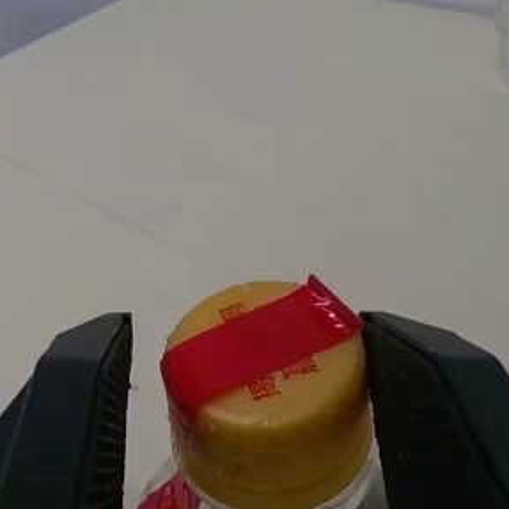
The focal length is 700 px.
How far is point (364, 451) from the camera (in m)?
0.099
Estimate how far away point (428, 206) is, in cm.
42.9
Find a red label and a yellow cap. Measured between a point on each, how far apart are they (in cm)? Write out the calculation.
Red label: pixel (275, 337), depth ~ 9.2 cm
Yellow cap: pixel (279, 444), depth ~ 9.1 cm
Gap across the image ~ 1.4 cm
Depth gap = 9.2 - 9.1 = 0.1 cm
Total distance = sqrt(gap across the image**2 + depth gap**2) = sqrt(1.4**2 + 0.1**2) = 1.4 cm
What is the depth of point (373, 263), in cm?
39.7
